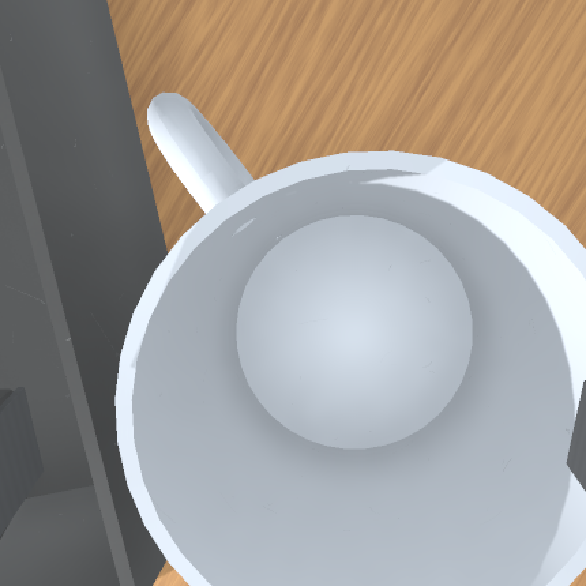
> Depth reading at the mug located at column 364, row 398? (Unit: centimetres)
19.5
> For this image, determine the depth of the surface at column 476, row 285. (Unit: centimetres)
17.0
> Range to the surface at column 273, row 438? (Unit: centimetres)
18.0
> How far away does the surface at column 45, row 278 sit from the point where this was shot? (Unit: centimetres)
11.9
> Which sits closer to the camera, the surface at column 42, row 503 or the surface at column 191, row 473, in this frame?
surface at column 191, row 473
